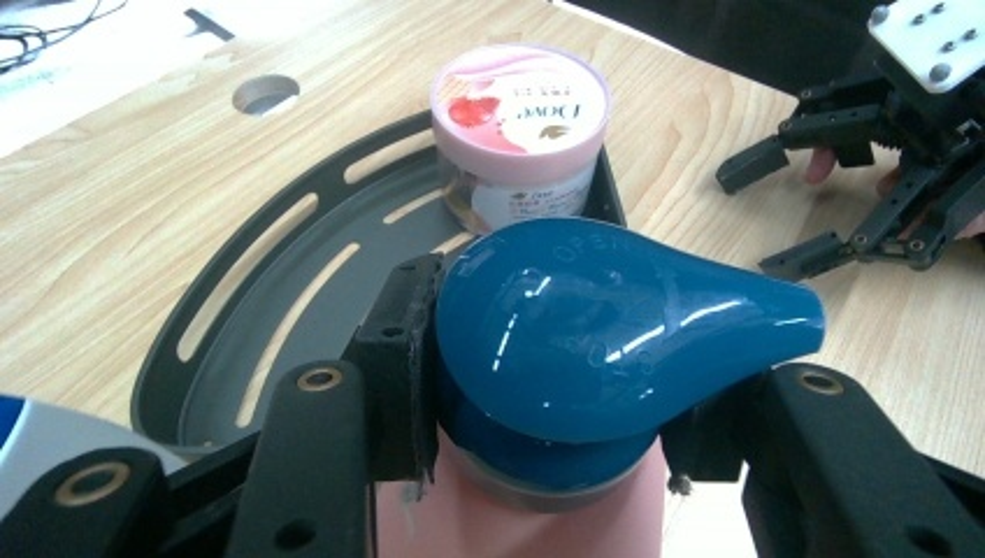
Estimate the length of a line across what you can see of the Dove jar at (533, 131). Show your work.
Physical span ≈ 8.9 cm
Edge pixels: (438, 147), (607, 120)
Span in pixels = √((607 − 438)² + (147 − 120)²) = 171 px
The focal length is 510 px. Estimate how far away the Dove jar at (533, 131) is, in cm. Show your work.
Distance = focal length × physical span ÷ span in pixels = 510 × 8.9 ÷ 171 = 26.5 cm
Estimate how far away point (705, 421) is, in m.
0.08
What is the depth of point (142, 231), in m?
0.30
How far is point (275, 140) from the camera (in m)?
0.35
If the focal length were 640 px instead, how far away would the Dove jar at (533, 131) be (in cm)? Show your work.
Distance = focal length × physical span ÷ span in pixels = 640 × 8.9 ÷ 171 = 33.3 cm
